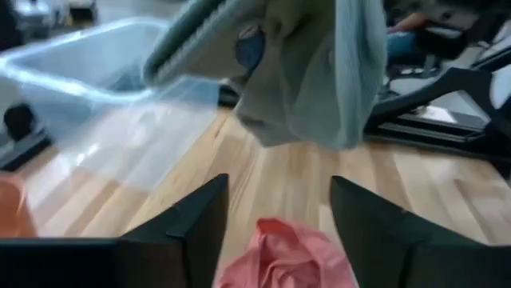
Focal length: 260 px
Prompt: Is the pink cloth at x=291, y=259 leftward or rightward of the gripper?
Response: right

Prompt: In the wrist-mounted camera's picture, how far above or below the tool's aim does the pink cloth at x=291, y=259 appear? [centimetres]
Response: down: 14.8cm

Prompt: gripper pushed 5.1cm where it points... still short of the pink cloth at x=291, y=259? Return a boolean.
Response: true

